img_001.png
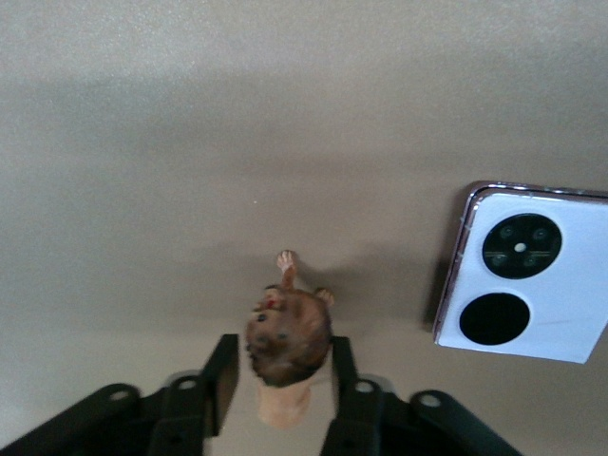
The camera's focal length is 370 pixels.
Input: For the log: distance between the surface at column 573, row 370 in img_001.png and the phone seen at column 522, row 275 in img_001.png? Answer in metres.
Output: 0.083
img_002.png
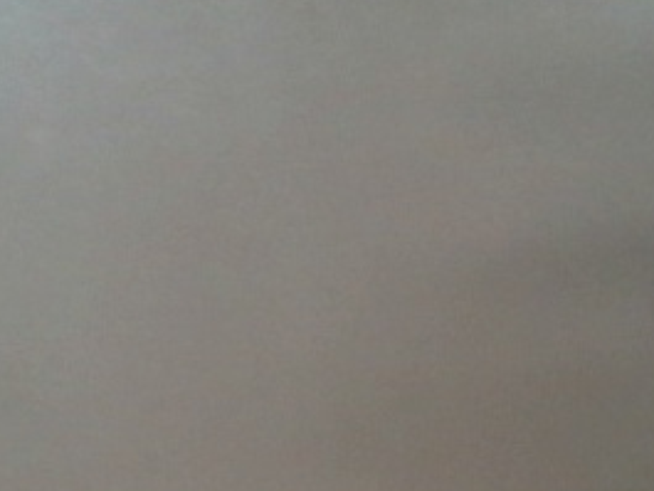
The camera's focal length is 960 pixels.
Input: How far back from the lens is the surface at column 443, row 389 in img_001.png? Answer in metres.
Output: 0.214
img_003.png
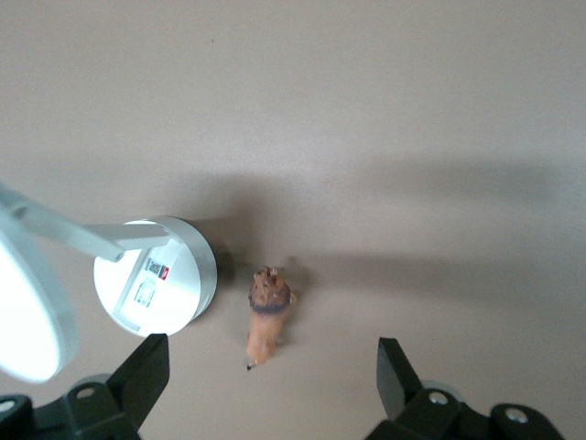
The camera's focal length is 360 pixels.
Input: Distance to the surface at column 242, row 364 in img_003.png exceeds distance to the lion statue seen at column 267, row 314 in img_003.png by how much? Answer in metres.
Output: 0.086
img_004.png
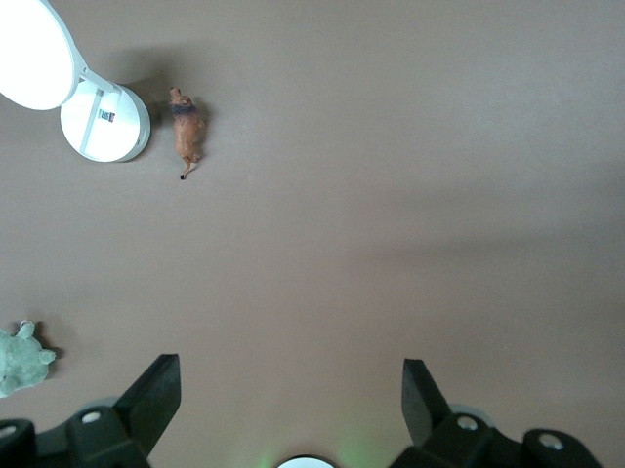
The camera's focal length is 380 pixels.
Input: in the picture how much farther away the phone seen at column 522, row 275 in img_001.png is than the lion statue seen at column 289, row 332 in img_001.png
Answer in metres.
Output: 0.036
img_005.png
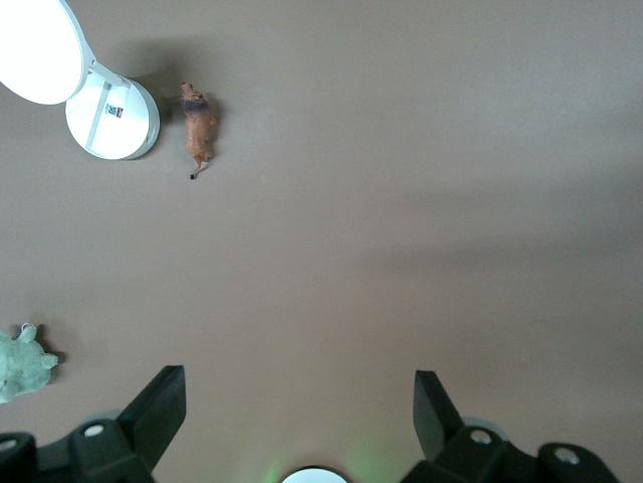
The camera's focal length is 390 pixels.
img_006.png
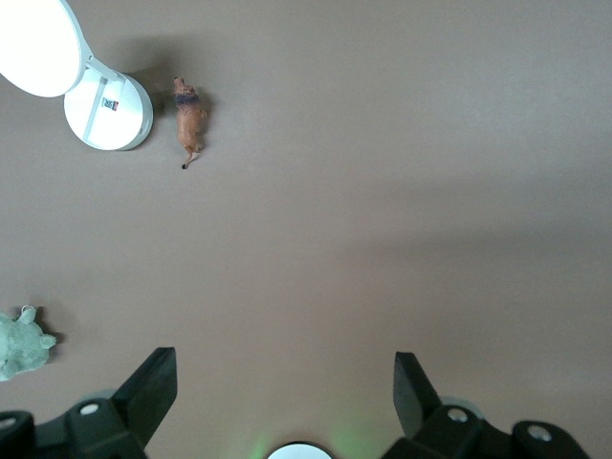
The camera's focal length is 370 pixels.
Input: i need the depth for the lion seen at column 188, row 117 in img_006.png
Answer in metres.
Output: 0.522
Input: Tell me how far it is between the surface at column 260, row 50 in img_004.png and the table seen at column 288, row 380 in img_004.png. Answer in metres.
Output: 0.544
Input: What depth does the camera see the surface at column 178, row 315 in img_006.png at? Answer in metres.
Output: 0.645
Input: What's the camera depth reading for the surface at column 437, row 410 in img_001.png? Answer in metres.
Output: 0.104
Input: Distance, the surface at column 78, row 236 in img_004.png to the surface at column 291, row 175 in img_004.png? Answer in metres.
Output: 0.365
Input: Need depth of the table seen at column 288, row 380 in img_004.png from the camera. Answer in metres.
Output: 0.667
